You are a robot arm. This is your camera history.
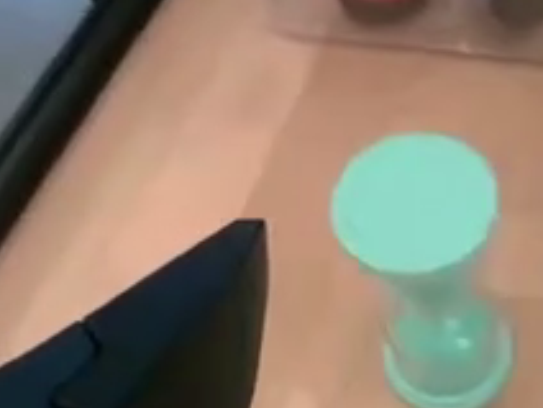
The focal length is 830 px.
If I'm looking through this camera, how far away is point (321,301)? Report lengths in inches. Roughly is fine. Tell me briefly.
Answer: It's about 12 inches away.
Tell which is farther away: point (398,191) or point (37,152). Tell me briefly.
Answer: point (37,152)
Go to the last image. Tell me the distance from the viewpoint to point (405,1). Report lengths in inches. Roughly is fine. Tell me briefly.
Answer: It's roughly 14 inches from the lens.
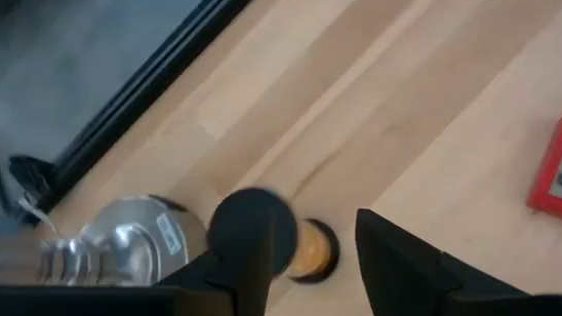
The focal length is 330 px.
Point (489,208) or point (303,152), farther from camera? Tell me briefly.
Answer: The farther one is point (303,152).
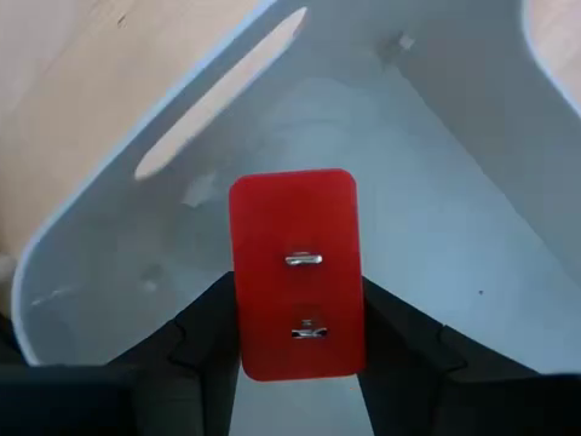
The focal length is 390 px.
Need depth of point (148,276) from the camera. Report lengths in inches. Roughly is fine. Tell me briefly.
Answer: Approximately 6 inches.
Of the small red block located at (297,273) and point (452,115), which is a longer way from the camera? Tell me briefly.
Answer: Point (452,115).
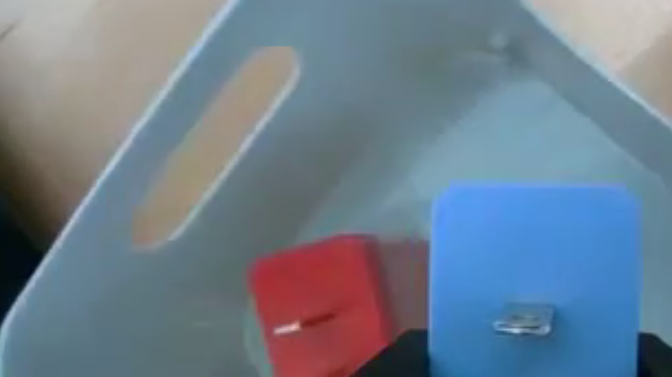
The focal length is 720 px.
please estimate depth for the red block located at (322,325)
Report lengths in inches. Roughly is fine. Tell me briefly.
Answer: It's about 7 inches away.
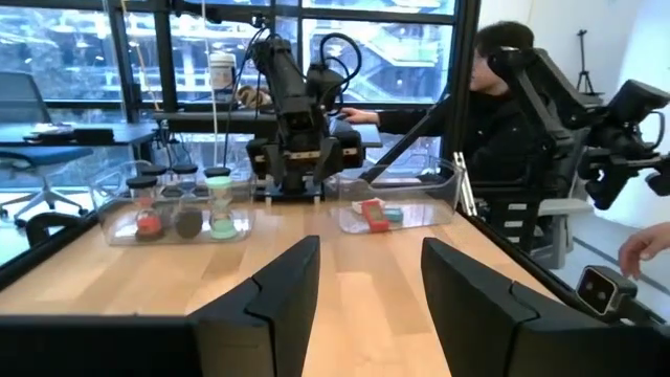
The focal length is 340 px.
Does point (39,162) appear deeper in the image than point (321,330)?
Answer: Yes
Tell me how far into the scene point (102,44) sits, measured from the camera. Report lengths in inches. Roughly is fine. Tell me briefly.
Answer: About 121 inches.
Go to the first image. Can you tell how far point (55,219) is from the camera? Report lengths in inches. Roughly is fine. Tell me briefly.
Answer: Around 15 inches.
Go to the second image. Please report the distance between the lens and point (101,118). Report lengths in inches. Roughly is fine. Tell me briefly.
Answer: That's 14 inches.
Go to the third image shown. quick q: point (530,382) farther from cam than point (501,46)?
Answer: No
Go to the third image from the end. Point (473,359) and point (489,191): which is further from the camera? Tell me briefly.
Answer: Point (489,191) sits farther back.
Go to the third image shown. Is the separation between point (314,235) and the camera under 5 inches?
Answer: Yes
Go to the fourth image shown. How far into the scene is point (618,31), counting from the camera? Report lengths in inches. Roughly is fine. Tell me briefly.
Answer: Roughly 7 inches.
